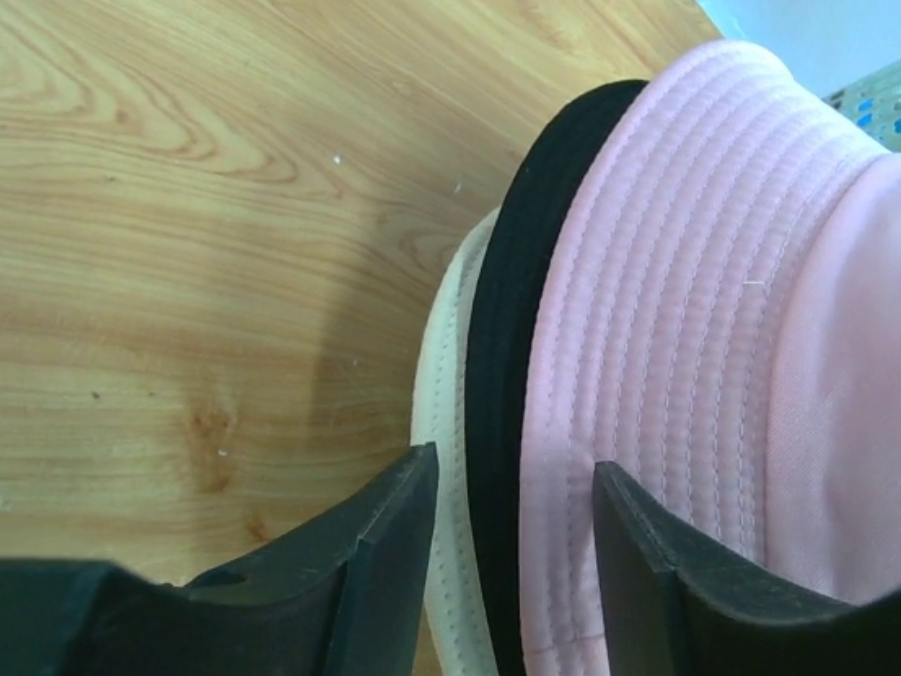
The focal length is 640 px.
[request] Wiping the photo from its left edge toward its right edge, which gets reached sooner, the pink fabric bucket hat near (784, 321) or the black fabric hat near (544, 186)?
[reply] the black fabric hat
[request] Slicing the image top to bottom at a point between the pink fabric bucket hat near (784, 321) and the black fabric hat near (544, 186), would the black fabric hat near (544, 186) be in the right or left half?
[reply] left
